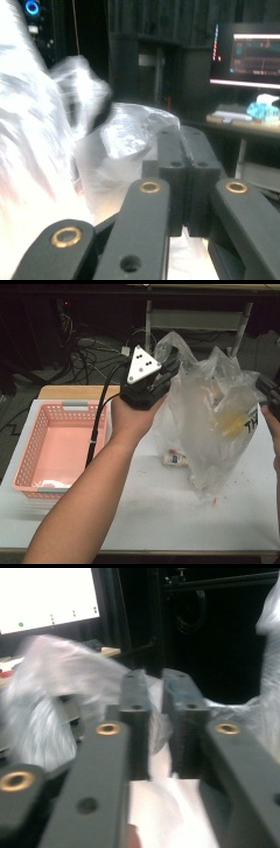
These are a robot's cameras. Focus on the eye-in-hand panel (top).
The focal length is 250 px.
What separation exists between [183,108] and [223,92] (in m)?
0.34

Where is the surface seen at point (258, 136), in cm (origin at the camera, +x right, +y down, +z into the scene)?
(47.0, -1.6, 97.2)

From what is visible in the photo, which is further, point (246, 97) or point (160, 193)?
point (246, 97)

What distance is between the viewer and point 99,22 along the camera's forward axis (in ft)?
4.80

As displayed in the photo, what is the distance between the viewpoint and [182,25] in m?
1.99

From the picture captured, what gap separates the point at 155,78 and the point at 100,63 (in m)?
0.62

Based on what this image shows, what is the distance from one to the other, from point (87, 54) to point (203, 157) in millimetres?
1559

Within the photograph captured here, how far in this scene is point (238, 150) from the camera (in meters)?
1.60

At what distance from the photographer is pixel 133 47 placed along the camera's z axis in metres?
1.55

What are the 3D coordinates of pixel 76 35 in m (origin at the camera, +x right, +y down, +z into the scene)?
(-0.362, -0.600, 1.481)

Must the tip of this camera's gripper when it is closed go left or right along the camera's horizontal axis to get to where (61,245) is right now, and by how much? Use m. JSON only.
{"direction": "left", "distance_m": 0.034}

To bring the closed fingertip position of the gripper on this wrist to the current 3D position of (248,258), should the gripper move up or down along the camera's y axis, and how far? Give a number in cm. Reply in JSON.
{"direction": "down", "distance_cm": 1.9}

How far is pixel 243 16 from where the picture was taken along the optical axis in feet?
5.64

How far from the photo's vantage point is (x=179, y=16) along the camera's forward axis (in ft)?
6.52

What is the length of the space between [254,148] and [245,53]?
58.4cm

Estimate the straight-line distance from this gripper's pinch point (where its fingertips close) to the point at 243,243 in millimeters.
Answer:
60

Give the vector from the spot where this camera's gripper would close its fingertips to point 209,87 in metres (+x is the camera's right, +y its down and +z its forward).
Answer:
(0.511, -0.400, 1.778)

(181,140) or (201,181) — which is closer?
(201,181)

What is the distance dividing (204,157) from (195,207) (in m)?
0.02

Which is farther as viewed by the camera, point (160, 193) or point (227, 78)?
point (227, 78)

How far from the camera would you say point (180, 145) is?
97 millimetres

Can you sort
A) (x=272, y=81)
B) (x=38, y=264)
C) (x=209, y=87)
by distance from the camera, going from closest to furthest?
1. (x=38, y=264)
2. (x=272, y=81)
3. (x=209, y=87)

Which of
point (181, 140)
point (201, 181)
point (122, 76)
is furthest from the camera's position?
point (122, 76)

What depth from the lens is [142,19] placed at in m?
2.17

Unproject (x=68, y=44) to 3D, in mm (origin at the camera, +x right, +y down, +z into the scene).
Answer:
(-411, -550, 1495)

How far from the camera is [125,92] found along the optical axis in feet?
5.40

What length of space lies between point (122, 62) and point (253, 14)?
97.2 centimetres
